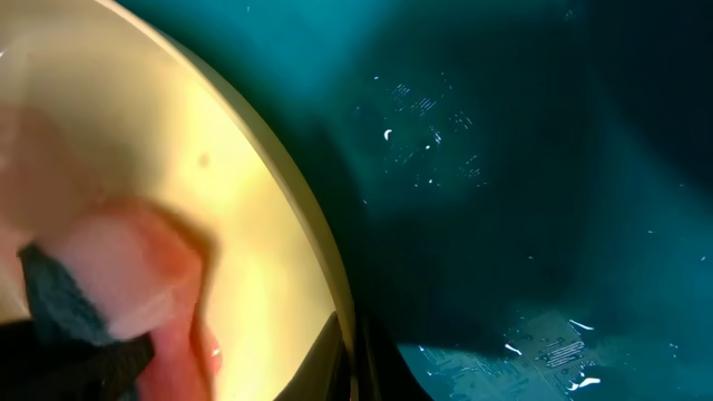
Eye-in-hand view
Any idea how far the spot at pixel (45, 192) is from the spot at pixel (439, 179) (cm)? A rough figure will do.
~14cm

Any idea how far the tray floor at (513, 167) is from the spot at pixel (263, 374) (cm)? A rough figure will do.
~10cm

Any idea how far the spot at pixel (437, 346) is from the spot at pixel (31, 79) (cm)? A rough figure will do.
~15cm

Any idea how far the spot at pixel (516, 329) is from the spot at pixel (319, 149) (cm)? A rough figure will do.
~6cm

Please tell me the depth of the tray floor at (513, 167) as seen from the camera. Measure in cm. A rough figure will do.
7cm.

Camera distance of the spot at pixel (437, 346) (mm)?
Around 93mm.

